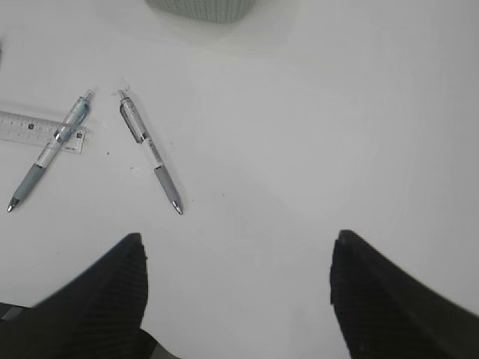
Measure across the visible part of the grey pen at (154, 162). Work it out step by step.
Real span ≈ 15.3 cm
Edges: (118, 90), (181, 214)
Span in the image = sqrt((181 - 118)^2 + (214 - 90)^2) = 139 px
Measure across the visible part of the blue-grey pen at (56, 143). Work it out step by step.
Real span ≈ 15.1 cm
Edges: (9, 212), (93, 92)
Span in the image = sqrt((93 - 9)^2 + (212 - 92)^2) = 146 px
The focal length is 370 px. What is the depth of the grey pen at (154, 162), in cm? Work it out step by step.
Depth = focal length * real span / span in the image = 370 * 15.3 / 139 = 40.7 cm
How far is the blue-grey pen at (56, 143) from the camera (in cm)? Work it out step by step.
Depth = focal length * real span / span in the image = 370 * 15.1 / 146 = 38.3 cm
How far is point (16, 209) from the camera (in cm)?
38.7
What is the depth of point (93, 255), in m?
0.39
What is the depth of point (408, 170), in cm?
40.8
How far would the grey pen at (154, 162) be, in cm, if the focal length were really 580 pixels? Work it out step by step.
Depth = focal length * real span / span in the image = 580 * 15.3 / 139 = 63.8 cm
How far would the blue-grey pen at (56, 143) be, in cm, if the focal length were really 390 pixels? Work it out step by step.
Depth = focal length * real span / span in the image = 390 * 15.1 / 146 = 40.3 cm
